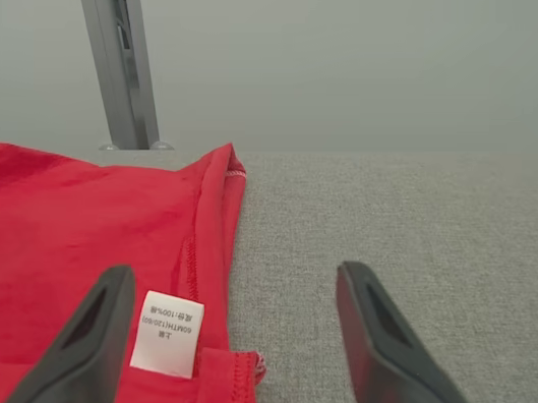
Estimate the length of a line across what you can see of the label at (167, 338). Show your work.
Actual size ~ 2.9 cm
Opposite edges: (160, 372), (176, 298)
Size in pixels = sqrt((176 - 160)**2 + (372 - 298)**2) = 76 px
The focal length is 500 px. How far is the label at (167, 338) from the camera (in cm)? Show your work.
Distance from the camera = focal length * actual size / size in pixels = 500 * 2.9 / 76 = 19.1 cm
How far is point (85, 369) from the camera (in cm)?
7.7
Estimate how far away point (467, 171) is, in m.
0.373
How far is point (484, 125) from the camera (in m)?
0.647
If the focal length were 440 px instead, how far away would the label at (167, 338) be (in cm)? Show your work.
Distance from the camera = focal length * actual size / size in pixels = 440 * 2.9 / 76 = 16.8 cm
